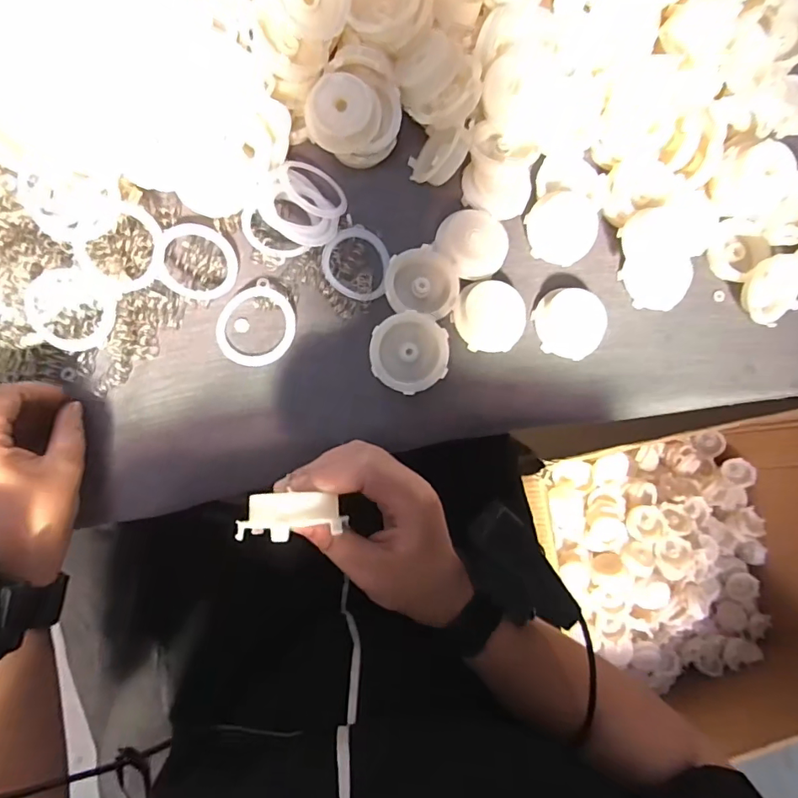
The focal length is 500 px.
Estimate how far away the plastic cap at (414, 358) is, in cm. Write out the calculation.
Endpoints: (409, 310), (409, 396)
True span ≈ 6.0 cm
Apparent span = 396 - 310 = 86 px
Distance from the camera = focal length · true span / apparent span = 500 · 6.0 / 86 = 34.9 cm
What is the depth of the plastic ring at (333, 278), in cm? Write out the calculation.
Endpoints: (356, 224), (356, 301)
True span ≈ 5.5 cm
Apparent span = 301 - 224 = 77 px
Distance from the camera = focal length · true span / apparent span = 500 · 5.5 / 77 = 35.7 cm
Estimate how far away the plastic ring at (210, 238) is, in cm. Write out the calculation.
Endpoints: (156, 268), (238, 268)
True span ≈ 5.7 cm
Apparent span = 238 - 156 = 82 px
Distance from the camera = focal length · true span / apparent span = 500 · 5.7 / 82 = 34.8 cm
